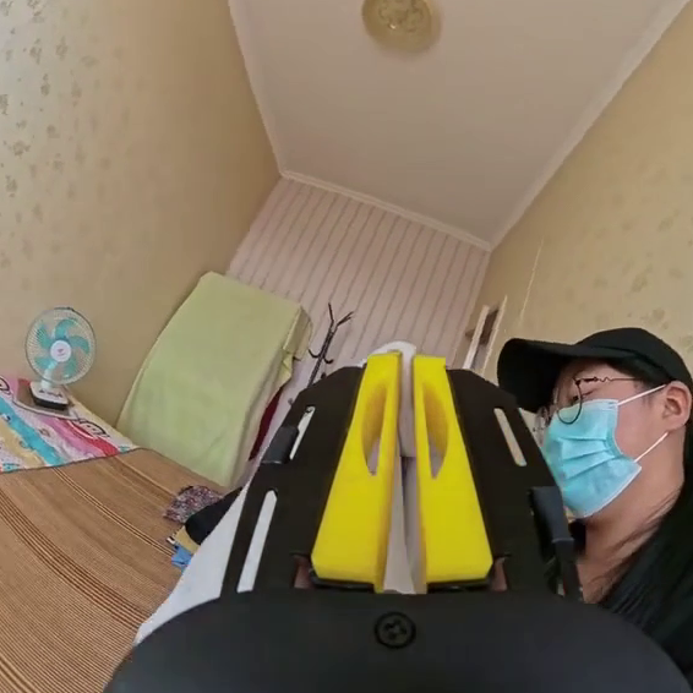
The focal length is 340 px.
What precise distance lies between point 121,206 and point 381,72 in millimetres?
2320

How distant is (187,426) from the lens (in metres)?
3.00

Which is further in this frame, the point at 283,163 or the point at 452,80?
the point at 283,163

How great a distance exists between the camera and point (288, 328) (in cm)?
339.2

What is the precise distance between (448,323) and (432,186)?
152.5 cm

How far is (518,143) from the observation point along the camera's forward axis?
242.9cm

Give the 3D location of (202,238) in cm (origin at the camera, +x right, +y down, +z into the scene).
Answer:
(-149.4, -109.3, 334.9)

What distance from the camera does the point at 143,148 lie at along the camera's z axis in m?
2.22

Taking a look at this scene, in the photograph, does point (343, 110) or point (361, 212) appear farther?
point (361, 212)

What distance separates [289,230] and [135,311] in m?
2.02

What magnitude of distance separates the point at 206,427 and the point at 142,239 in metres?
1.71

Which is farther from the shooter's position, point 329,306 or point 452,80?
point 329,306

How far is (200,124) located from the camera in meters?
2.63

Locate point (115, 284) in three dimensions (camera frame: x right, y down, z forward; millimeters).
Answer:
(-1901, -506, 2514)

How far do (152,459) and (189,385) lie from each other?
1.31m

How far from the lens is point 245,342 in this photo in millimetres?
3296

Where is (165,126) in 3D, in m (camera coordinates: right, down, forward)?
(-1.521, -1.733, 2.306)

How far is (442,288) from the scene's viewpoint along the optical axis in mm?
3822

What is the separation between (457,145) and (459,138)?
78mm

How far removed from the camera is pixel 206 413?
3045 mm

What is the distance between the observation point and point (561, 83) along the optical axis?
1.75m
